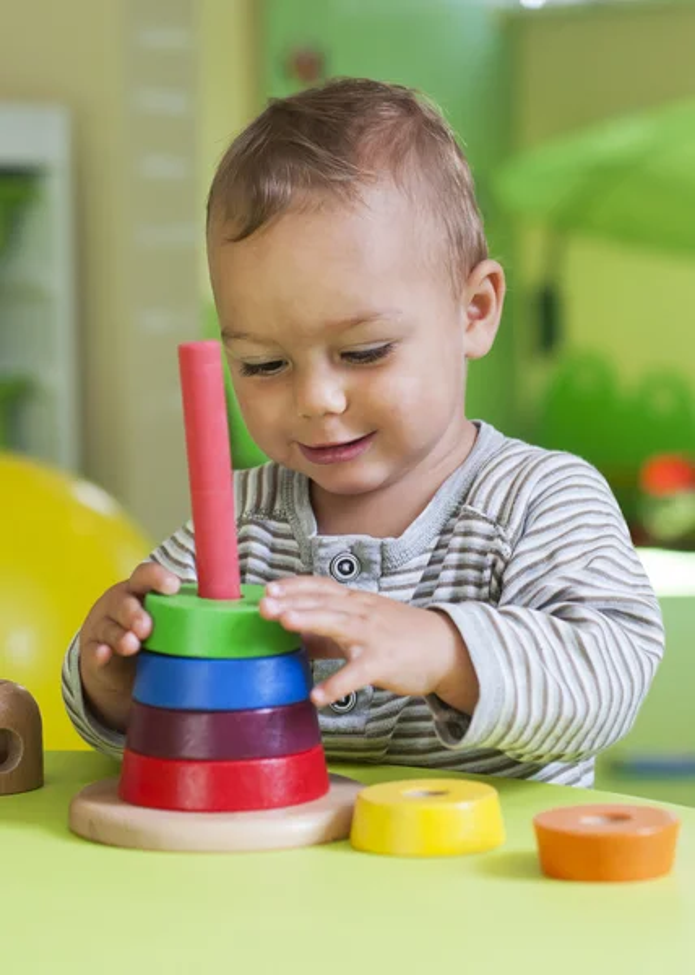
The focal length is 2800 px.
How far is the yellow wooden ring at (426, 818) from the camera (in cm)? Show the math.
Edges: (351, 822), (501, 815)
True size ≈ 6.1 cm
Size in pixels = sqrt((501 - 351)^2 + (822 - 815)^2) = 150 px
Distance from the camera = focal length * true size / size in pixels = 2800 * 6.1 / 150 = 113.9 cm
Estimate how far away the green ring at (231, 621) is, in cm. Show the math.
Edges: (144, 643), (300, 641)
True size ≈ 6.5 cm
Size in pixels = sqrt((300 - 144)^2 + (643 - 641)^2) = 156 px
Distance from the camera = focal length * true size / size in pixels = 2800 * 6.5 / 156 = 116.7 cm
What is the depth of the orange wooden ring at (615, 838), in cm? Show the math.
Edges: (536, 841), (677, 841)
True size ≈ 5.5 cm
Size in pixels = 677 - 536 = 141 px
Distance from the camera = focal length * true size / size in pixels = 2800 * 5.5 / 141 = 109.2 cm
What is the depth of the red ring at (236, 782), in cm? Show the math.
Edges: (119, 782), (328, 777)
True size ≈ 8.7 cm
Size in pixels = sqrt((328 - 119)^2 + (782 - 777)^2) = 209 px
Distance from the camera = focal length * true size / size in pixels = 2800 * 8.7 / 209 = 116.6 cm
